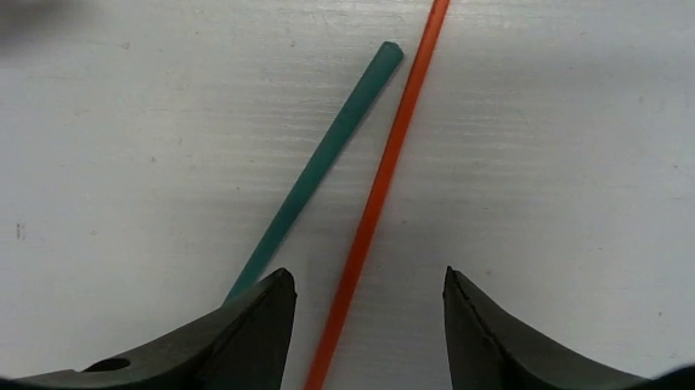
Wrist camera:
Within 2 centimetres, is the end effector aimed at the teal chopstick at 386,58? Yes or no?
No
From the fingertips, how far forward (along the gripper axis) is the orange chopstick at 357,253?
1.5 centimetres
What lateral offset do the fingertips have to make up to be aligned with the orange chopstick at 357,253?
Left: 0.5 centimetres
